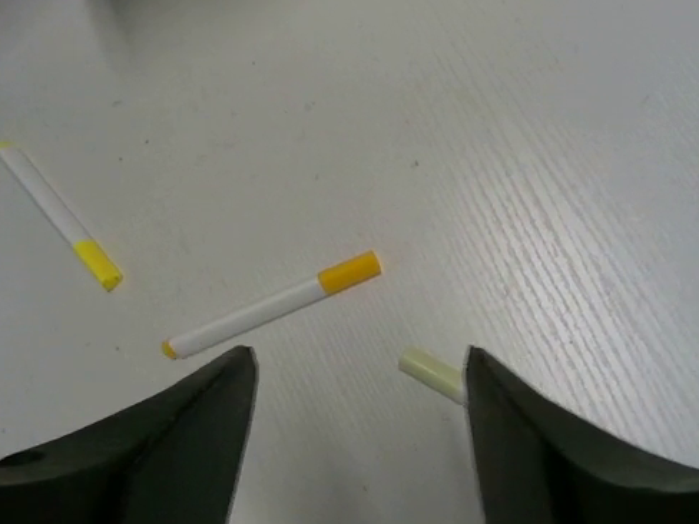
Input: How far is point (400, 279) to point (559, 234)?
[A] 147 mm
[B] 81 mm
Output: [B] 81 mm
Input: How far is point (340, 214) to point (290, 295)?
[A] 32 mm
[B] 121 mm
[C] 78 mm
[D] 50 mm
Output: [D] 50 mm
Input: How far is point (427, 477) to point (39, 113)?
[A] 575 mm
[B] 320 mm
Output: [B] 320 mm
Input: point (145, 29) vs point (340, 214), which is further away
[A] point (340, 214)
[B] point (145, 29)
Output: [B] point (145, 29)
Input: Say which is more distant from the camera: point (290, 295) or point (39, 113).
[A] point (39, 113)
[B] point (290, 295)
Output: [A] point (39, 113)
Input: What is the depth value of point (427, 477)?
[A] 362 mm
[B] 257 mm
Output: [B] 257 mm
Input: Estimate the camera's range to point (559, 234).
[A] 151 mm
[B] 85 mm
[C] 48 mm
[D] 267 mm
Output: [D] 267 mm
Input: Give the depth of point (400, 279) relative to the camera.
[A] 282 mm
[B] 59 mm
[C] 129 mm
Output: [A] 282 mm
